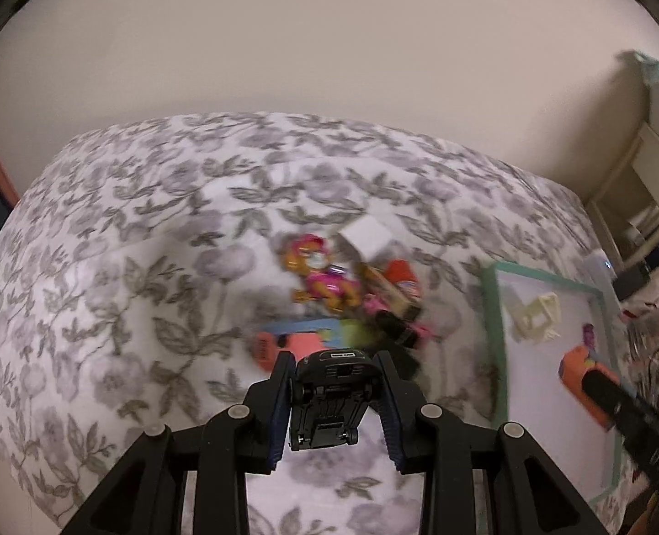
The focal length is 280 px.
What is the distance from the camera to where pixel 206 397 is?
20.2 centimetres

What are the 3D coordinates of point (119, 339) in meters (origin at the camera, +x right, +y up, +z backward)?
(-0.211, -0.067, -0.216)

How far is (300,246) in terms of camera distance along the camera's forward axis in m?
0.254

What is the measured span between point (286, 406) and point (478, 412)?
212 millimetres

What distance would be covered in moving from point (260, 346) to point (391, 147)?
1.148 feet

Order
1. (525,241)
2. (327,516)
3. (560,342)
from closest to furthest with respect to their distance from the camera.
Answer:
(327,516) < (560,342) < (525,241)

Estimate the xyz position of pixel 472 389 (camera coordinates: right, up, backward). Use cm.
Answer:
(13.5, -11.2, -22.1)

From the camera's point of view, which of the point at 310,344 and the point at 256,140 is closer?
the point at 310,344

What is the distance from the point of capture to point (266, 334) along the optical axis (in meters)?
0.217

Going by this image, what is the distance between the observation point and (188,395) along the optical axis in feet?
0.656

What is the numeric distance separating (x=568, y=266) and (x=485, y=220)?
0.556ft

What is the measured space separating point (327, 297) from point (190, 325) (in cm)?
13.0

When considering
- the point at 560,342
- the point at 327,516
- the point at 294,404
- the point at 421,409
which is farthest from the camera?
the point at 560,342

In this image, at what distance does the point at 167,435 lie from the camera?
0.060 m

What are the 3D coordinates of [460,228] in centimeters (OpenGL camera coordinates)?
(16.5, 5.1, -32.6)

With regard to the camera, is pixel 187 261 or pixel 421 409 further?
pixel 187 261

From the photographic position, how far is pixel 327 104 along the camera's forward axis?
439mm

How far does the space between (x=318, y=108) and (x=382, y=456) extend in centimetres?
51.3

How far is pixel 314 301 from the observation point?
25.8cm

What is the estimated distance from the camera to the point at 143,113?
455mm

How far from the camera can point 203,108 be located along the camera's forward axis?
45.5cm

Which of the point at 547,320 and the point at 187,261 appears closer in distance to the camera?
the point at 547,320

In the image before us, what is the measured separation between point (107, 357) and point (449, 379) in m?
0.334
